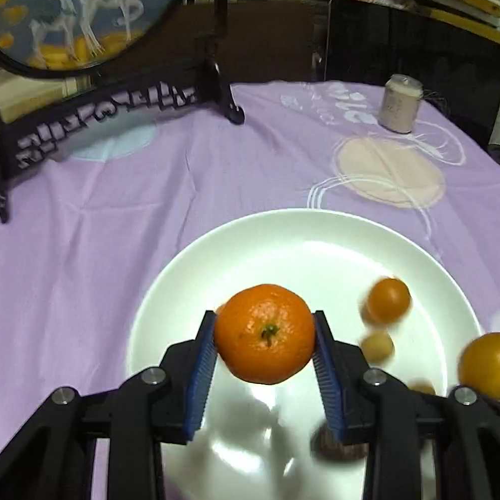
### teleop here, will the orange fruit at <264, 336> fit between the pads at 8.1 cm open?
yes

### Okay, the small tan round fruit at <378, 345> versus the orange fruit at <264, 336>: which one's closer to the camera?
the orange fruit

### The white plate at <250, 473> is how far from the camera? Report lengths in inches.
6.0 in

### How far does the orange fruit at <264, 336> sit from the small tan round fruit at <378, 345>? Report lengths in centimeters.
13.1 cm

